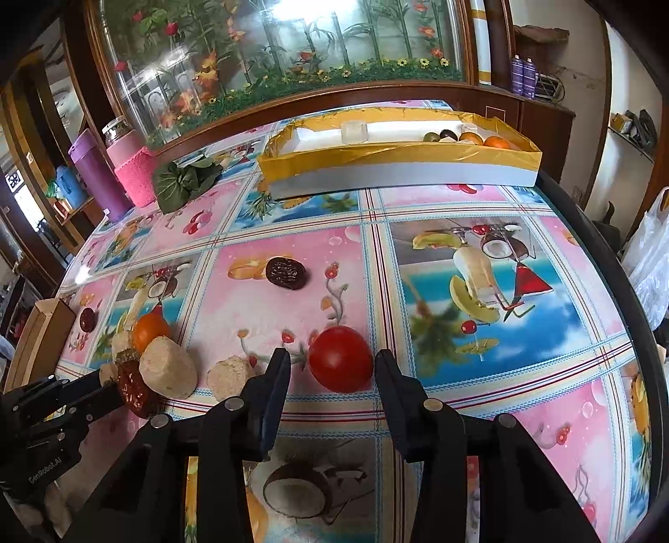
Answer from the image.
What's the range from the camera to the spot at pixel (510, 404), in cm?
9.6 cm, roughly.
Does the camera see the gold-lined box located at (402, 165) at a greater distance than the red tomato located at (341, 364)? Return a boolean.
True
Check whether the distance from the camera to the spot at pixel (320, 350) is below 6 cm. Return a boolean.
False
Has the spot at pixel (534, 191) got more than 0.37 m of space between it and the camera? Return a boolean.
False
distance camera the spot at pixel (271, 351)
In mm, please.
Its depth is about 144 mm.
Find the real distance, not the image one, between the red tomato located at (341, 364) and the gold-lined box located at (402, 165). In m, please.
It's about 0.181 m.
